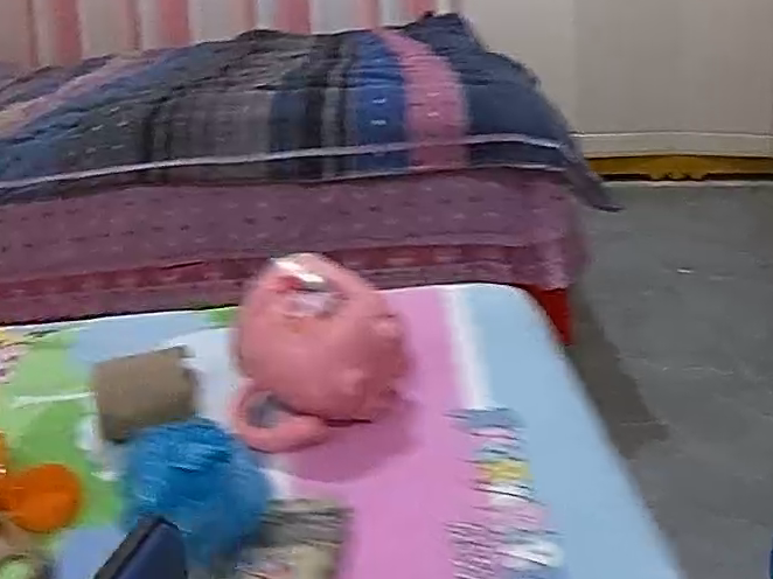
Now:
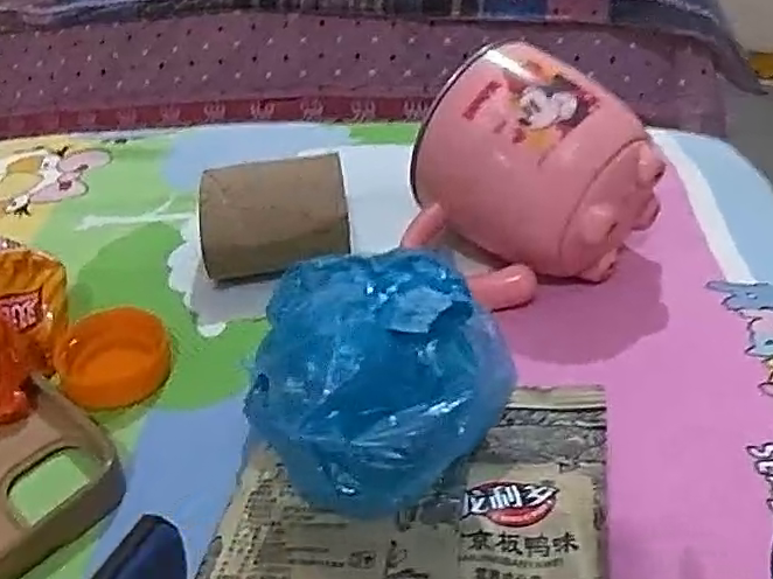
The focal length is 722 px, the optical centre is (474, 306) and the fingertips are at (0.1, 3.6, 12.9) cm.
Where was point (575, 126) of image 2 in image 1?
[333, 315]
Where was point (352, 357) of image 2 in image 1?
[159, 485]
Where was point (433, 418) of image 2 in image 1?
[199, 515]
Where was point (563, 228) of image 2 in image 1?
[328, 387]
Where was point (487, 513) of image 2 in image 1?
[255, 573]
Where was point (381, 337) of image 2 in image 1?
[175, 473]
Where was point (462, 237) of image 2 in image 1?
[272, 397]
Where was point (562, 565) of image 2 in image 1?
out of view
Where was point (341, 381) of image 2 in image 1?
[150, 498]
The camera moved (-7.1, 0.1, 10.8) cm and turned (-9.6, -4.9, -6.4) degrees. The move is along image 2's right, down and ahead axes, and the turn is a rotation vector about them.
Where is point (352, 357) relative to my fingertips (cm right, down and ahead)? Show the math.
Same point in image 1: (159, 485)
Lens distortion: too large to triangulate
Depth by eye ≈ 14.0 cm
Right of the camera = (x - centre x) · depth / focal length = (352 - 474) · 14.0 / 722 = -2.4 cm
Down from the camera = (y - centre y) · depth / focal length = (357 - 306) · 14.0 / 722 = 1.0 cm
From the fingertips = (right, down, depth) - fingertips = (-2.4, 1.0, 14.0) - (0.1, 3.6, 12.9) = (-2.5, -2.6, 1.1) cm
Would closing now pinch that exact spot? no
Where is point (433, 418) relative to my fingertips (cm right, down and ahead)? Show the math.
Same point in image 1: (199, 515)
Lens distortion: too large to triangulate
Depth by eye ≈ 13.6 cm
Right of the camera = (x - centre x) · depth / focal length = (433 - 474) · 13.6 / 722 = -0.8 cm
Down from the camera = (y - centre y) · depth / focal length = (418 - 306) · 13.6 / 722 = 2.1 cm
From the fingertips = (right, down, depth) - fingertips = (-0.8, 2.1, 13.6) - (0.1, 3.6, 12.9) = (-0.9, -1.5, 0.7) cm
Would closing now pinch that exact spot? maybe
